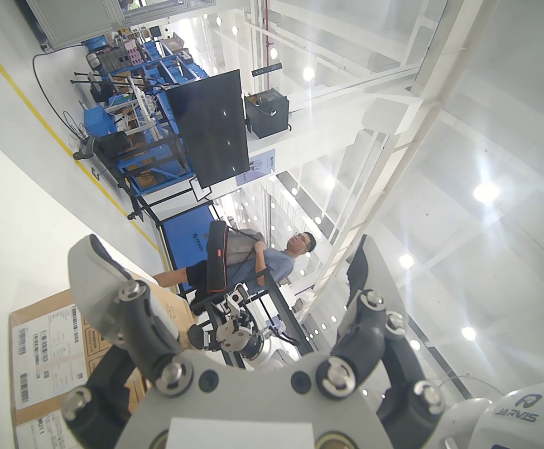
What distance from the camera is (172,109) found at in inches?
86.51

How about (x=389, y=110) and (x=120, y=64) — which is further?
(x=389, y=110)

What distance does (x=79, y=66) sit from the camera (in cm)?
283.2

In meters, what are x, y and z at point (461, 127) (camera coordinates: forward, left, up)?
(3.769, -3.279, 1.677)

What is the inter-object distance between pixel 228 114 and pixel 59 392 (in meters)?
2.827

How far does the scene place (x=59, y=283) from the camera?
346 millimetres

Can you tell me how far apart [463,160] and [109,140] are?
5.563 m

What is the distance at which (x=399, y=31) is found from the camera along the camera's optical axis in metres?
3.501

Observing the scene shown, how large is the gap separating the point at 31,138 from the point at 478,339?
22.465 ft

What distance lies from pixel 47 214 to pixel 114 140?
240.2 centimetres

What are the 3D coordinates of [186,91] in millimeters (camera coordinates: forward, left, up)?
(2159, 876, 1375)

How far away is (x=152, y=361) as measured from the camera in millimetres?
63

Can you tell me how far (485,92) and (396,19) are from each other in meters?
1.786

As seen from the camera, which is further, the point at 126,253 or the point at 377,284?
the point at 126,253

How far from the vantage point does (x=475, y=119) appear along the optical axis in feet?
11.384

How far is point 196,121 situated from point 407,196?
183.49 inches

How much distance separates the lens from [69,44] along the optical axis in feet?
6.576

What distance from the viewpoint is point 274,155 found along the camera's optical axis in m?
4.156

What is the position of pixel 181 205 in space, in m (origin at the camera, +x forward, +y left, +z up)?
(3.835, 1.637, 0.342)

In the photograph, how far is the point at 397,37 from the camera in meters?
3.576

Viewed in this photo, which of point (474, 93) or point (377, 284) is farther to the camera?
point (474, 93)

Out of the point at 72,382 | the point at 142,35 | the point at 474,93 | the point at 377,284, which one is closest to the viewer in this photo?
the point at 377,284

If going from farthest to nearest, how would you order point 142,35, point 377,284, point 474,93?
point 142,35 > point 474,93 > point 377,284
